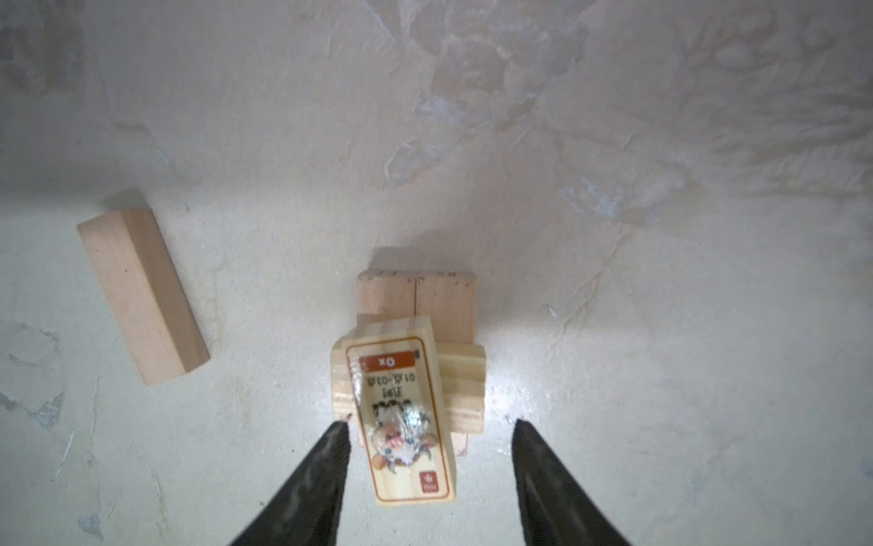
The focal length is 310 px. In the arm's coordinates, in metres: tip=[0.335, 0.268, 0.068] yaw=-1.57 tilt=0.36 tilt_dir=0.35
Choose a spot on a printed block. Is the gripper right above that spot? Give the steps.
Printed block: pixel (401, 426)
Spot straight below the gripper: (431, 426)
Offset right in the image ≈ -0.010 m
Offset up in the image ≈ -0.001 m
Image right, in the arm's axes = (cos(yaw), sin(yaw)) = (cos(-1.57), sin(-1.57)) = (0.001, -1.000)
Image up, in the arm's axes = (-sin(yaw), cos(yaw)) = (1.000, 0.001)
Move = offset right × image right + offset up × image up = -0.010 × (0.001, -1.000) + (-0.001) × (1.000, 0.001) = (-0.001, 0.010) m
Goal = tip + move = (0.335, 0.268) + (-0.001, 0.010) = (0.334, 0.278) m
Length of the move = √((-0.001)² + 0.010²) = 0.010 m
Lined up (within 0.02 m)? 0.010 < 0.02, so yes
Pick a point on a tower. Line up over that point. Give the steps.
Tower: pixel (444, 303)
Spot straight below the gripper: (431, 426)
Offset right in the image ≈ 0.002 m
Offset up in the image ≈ 0.033 m
Image right, in the arm's axes = (cos(yaw), sin(yaw)) = (cos(-1.57), sin(-1.57)) = (0.001, -1.000)
Image up, in the arm's axes = (-sin(yaw), cos(yaw)) = (1.000, 0.001)
Move = offset right × image right + offset up × image up = 0.002 × (0.001, -1.000) + 0.033 × (1.000, 0.001) = (0.033, -0.002) m
Goal = tip + move = (0.335, 0.268) + (0.033, -0.002) = (0.368, 0.266) m
Length of the move = √(0.033² + (-0.002)²) = 0.033 m
Lined up before the move (within 0.02 m)? 0.033 ≥ 0.02, so no
